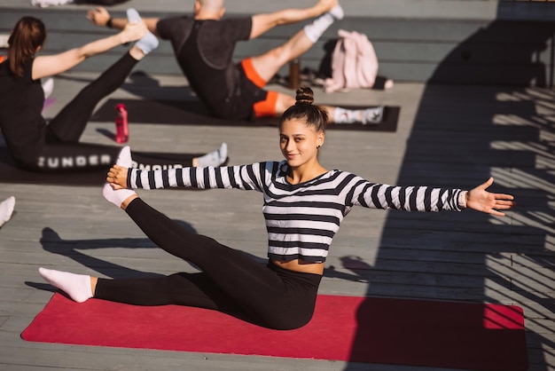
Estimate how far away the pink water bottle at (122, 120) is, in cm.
1145.7
